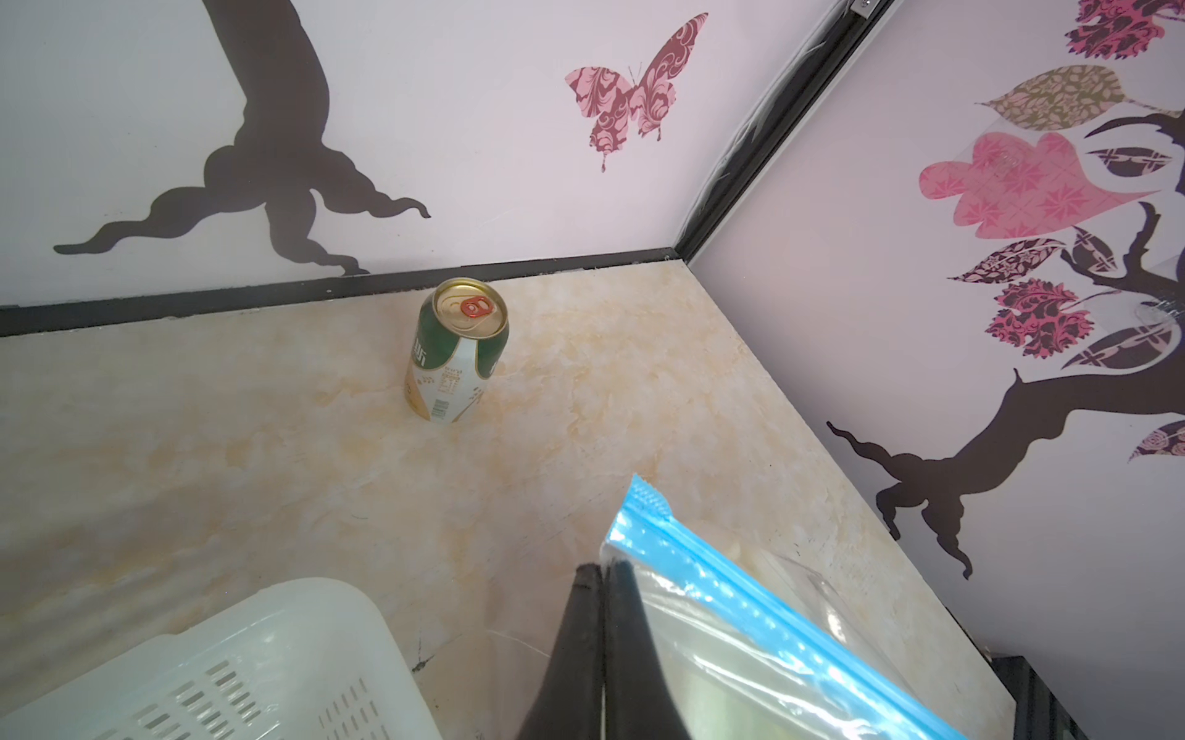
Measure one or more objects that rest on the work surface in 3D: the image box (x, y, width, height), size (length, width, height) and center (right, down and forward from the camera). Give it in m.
green beverage can: [405, 278, 104, 144], [0.060, 0.059, 0.114], [-0.113, -0.005, 0.336] m

